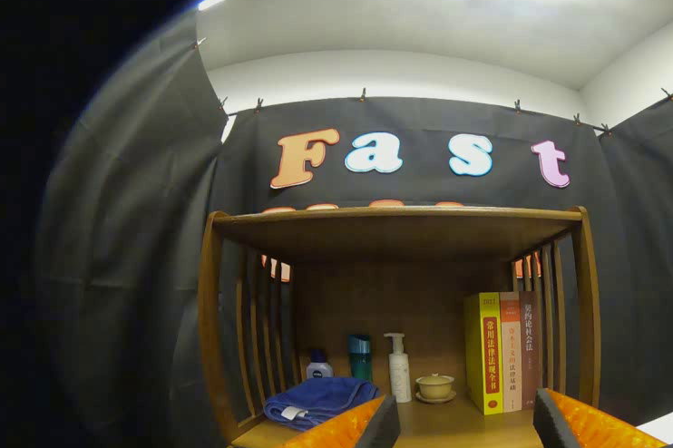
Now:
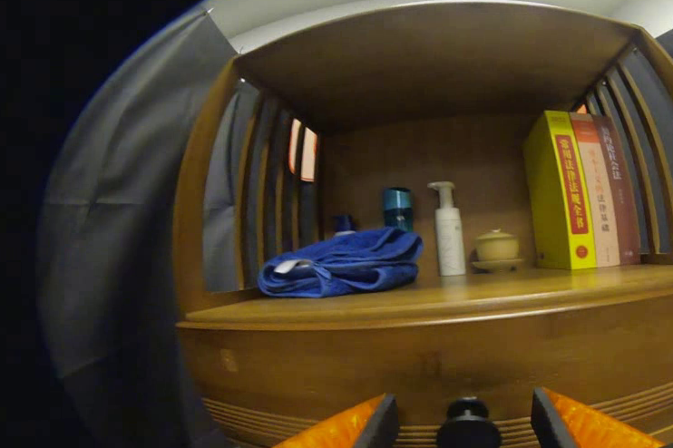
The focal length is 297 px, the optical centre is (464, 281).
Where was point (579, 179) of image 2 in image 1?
[497, 354]
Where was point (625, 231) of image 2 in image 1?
[527, 388]
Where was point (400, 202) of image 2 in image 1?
[362, 348]
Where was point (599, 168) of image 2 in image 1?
[515, 343]
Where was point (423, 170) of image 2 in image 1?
[379, 313]
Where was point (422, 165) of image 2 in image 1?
[379, 309]
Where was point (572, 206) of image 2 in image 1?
[489, 374]
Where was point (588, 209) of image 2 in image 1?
[501, 376]
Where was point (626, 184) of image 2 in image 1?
[537, 354]
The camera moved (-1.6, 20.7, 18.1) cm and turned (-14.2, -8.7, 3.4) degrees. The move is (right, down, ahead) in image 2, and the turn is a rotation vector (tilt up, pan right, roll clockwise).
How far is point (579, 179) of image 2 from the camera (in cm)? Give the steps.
In image 1: (497, 354)
Lens distortion: too large to triangulate
Estimated depth: about 43.4 cm
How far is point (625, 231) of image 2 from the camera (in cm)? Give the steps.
In image 1: (527, 388)
Lens distortion: too large to triangulate
Estimated depth: about 43.7 cm
